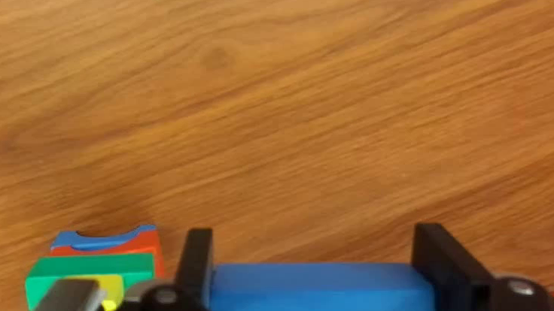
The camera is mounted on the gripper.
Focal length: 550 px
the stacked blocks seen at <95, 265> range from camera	26.0 centimetres.
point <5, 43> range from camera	30.6 centimetres.
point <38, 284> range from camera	24.8 centimetres.
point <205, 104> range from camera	33.2 centimetres.
